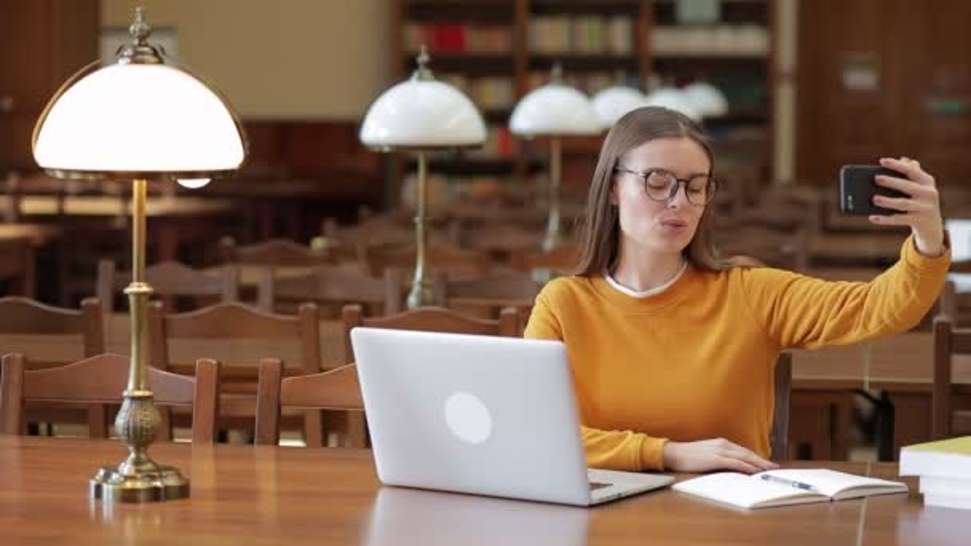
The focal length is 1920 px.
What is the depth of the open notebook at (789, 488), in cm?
254.7
